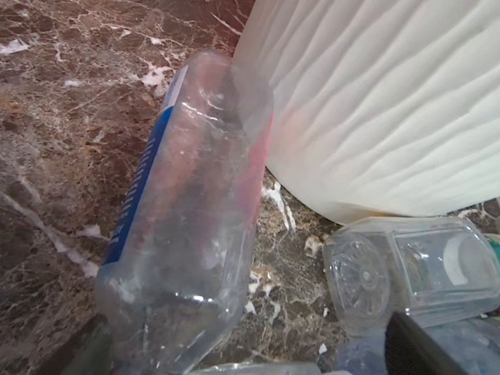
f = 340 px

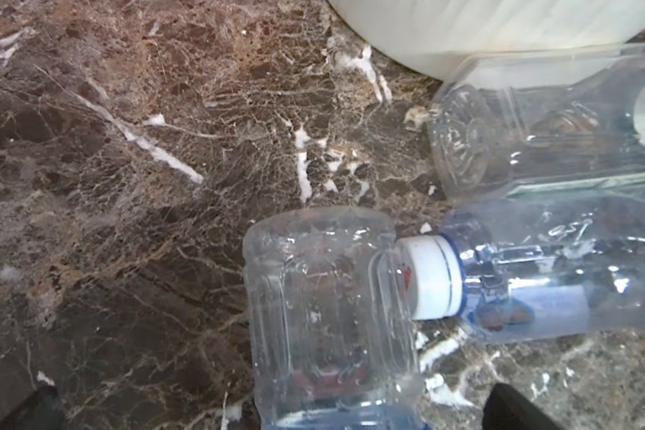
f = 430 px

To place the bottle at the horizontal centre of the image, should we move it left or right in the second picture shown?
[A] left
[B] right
A

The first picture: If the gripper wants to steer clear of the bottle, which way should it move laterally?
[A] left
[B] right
B

